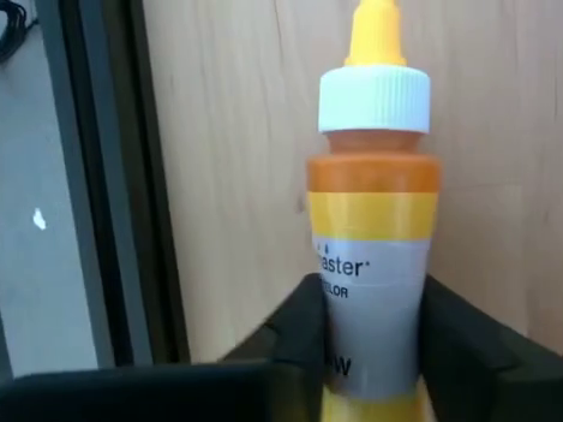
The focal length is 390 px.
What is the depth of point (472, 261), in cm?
11.0
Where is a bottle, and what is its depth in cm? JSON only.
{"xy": [372, 180], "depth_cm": 7.7}
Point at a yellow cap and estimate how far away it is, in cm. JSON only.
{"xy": [375, 42], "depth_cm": 8.3}
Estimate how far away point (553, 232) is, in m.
0.106
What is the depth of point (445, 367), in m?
0.077
